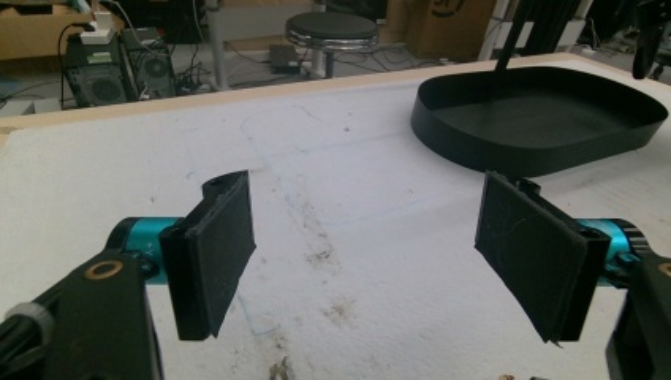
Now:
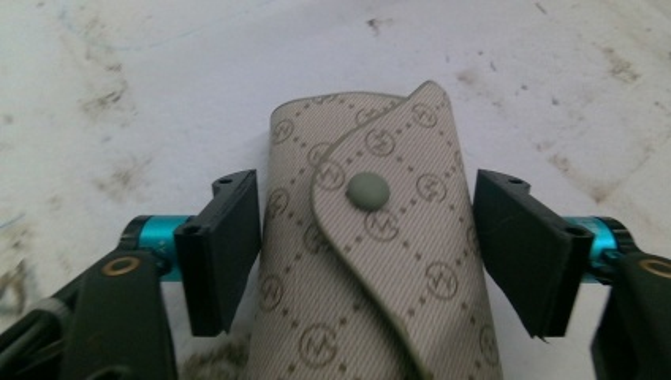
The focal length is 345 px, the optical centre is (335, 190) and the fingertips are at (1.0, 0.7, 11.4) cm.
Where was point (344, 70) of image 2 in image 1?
[471, 255]
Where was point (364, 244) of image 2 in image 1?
out of view
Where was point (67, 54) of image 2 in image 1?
[292, 223]
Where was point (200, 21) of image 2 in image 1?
[371, 210]
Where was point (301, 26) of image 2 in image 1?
[436, 221]
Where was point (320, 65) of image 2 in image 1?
[453, 250]
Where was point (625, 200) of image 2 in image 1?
out of view
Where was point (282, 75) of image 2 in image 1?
[429, 253]
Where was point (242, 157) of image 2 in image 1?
[414, 307]
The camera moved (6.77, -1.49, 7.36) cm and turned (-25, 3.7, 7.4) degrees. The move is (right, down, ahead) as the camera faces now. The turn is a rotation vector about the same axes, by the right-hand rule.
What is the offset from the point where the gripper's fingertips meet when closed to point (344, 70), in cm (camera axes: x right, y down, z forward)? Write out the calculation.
In image 1: (471, 255)
Lens distortion: small
Without the rotation = (471, 255) rotated by (25, -3.7, -7.4) degrees = (446, 85)
Parallax in x = 446 - 344 = 102 px
Pixels from centre = 446 - 335 = 111 px
Depth = (focal length * move right - pixels from centre * move ahead) / parallax = (345 * 6.77 - 111 * 7.36) / 102 = (2335.65 - 816.96) / 102 = 1518.69 / 102 = 14.9 cm
Right of the camera = (x - centre x) * depth / focal length = (344 - 335) * 14.9 / 345 = 0.4 cm
Down from the camera = (y - centre y) * depth / focal length = (70 - 190) * 14.9 / 345 = -5.2 cm
Offset = (right, down, depth) - fingertips = (0.4, -5.2, 14.9) - (1.0, 0.7, 11.4) = (-0.6, -5.9, 3.5) cm
Between the fingers? no
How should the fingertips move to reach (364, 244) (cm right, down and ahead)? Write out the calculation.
In image 1: out of view, so can't triangulate
Depth by eye: about 7.7 cm
Right of the camera = (x - centre x) * depth / focal length = (364 - 335) * 7.7 / 345 = 0.6 cm
Down from the camera = (y - centre y) * depth / focal length = (244 - 190) * 7.7 / 345 = 1.2 cm
Offset = (right, down, depth) - fingertips = (0.6, 1.2, 7.7) - (1.0, 0.7, 11.4) = (-0.4, 0.5, -3.7) cm
Between the fingers? maybe
